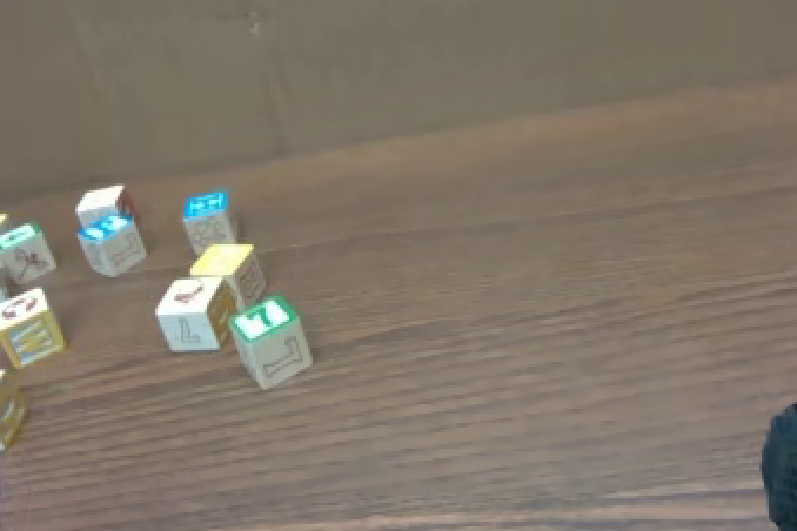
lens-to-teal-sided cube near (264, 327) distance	38.3 centimetres.
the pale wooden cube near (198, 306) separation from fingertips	34.2 centimetres.
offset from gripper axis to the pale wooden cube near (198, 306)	Left 11.3 centimetres / down 17.3 centimetres.
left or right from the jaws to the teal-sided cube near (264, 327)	Left.
